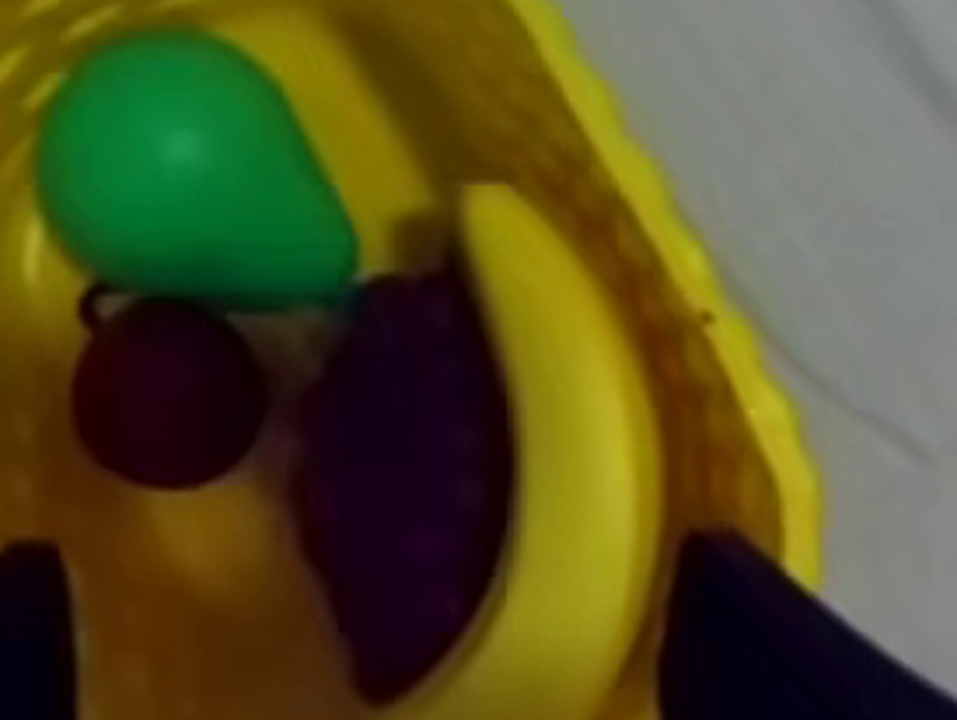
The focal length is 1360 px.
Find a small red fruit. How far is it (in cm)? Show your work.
Position in the image: (169, 389)
Edges: (71, 394), (267, 394)
Apparent size = 267 - 71 = 196 px
Real size ≈ 5.2 cm
Depth = focal length × real size / apparent size = 1360 × 5.2 / 196 = 36.1 cm
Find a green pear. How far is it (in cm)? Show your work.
Position in the image: (186, 173)
Edges: (197, 33), (197, 298)
Apparent size = 298 - 33 = 265 px
Real size ≈ 6.4 cm
Depth = focal length × real size / apparent size = 1360 × 6.4 / 265 = 32.8 cm
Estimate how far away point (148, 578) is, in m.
0.350
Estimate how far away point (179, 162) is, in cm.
30.8
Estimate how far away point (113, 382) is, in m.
0.343
